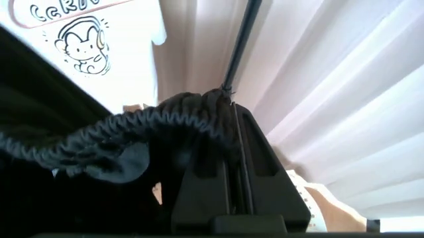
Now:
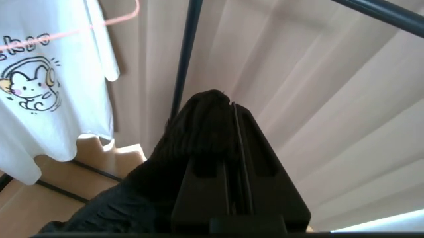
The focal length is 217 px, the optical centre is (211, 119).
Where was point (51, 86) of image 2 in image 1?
[101, 49]
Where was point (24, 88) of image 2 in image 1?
[78, 50]
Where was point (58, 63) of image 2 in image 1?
[107, 24]
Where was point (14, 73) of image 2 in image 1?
[69, 33]
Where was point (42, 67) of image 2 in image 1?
[93, 27]
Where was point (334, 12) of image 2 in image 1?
out of view
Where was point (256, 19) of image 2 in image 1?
out of view
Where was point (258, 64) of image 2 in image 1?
[325, 26]
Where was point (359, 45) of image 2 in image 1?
out of view
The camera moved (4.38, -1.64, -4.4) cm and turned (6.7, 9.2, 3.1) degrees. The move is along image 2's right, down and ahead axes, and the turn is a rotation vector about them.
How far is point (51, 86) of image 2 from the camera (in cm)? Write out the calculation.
In image 1: (101, 49)
Lens distortion: small
With the camera's turn undone = (101, 49) rotated by (-6.7, -9.2, -3.1) degrees = (54, 78)
Parallax in y = 78 - 86 = -8 px, too small to triangulate
Depth ~ 64.4 cm
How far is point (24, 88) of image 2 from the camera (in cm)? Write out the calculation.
In image 1: (78, 50)
Lens distortion: small
With the camera's turn undone = (78, 50) rotated by (-6.7, -9.2, -3.1) degrees = (26, 79)
Parallax in y = 79 - 88 = -9 px, too small to triangulate
Depth ~ 58.1 cm
